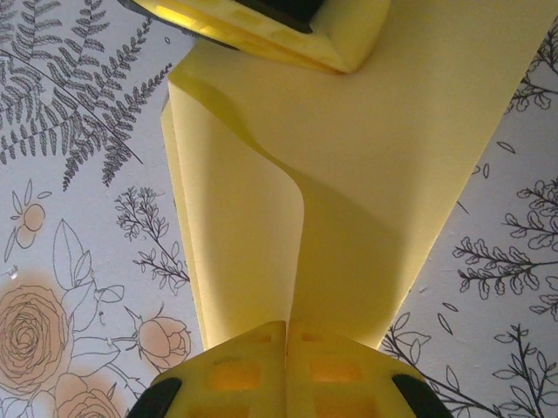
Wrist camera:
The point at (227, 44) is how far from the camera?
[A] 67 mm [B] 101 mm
B
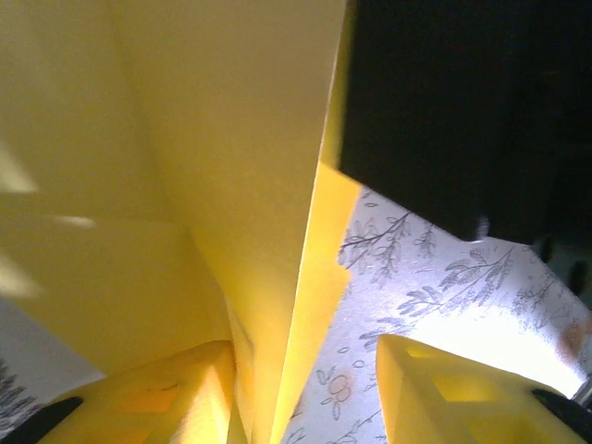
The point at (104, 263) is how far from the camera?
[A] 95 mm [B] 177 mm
A
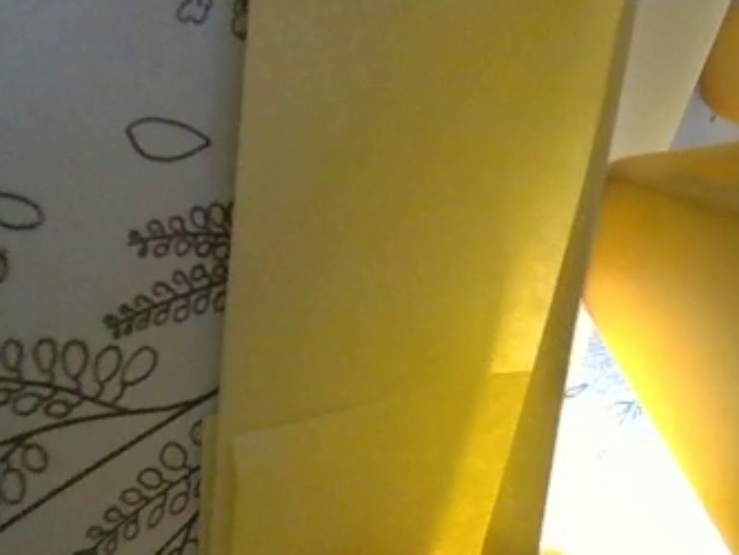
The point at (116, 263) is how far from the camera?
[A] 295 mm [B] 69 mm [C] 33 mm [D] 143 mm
B
